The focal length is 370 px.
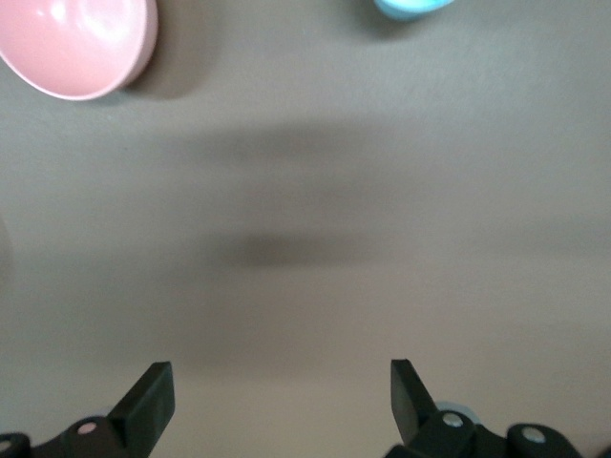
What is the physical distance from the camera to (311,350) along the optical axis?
39.5cm

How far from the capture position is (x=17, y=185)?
38.7 centimetres

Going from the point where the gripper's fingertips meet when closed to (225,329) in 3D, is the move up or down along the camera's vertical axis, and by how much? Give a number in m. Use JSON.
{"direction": "down", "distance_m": 0.049}

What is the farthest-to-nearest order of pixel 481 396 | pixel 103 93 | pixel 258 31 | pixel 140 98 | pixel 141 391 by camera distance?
pixel 481 396, pixel 140 98, pixel 258 31, pixel 103 93, pixel 141 391

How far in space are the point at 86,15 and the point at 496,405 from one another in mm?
537

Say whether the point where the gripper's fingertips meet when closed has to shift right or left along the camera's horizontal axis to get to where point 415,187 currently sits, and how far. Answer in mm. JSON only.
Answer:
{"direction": "right", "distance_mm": 106}

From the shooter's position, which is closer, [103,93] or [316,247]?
[103,93]

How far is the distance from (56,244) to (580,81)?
51.9 centimetres

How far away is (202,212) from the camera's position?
36.5 cm

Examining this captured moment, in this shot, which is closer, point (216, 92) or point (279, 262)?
point (216, 92)

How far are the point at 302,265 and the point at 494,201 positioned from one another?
0.18 meters

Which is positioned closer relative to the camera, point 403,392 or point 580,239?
point 403,392

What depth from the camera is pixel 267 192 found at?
0.35 m

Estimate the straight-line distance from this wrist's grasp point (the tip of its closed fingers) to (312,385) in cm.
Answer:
27.0

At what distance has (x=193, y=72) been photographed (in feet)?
1.07

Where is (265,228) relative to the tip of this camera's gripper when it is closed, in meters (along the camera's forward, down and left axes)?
(0.196, -0.062, 0.030)

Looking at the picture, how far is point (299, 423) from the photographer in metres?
0.43

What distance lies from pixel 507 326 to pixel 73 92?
1.441ft

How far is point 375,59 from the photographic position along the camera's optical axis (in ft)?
0.99

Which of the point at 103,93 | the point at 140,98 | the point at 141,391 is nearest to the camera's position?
the point at 141,391

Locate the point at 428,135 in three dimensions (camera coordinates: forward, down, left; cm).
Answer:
(31.2, -8.1, -10.2)

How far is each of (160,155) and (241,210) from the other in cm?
9.3

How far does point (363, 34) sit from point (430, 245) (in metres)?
0.19

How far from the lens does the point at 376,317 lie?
37.1cm

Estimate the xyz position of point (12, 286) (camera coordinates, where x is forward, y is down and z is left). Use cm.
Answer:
(43.0, 6.6, 34.7)

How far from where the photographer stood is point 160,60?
1.073ft

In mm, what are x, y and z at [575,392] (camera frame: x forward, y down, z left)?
(364, 161, -266)
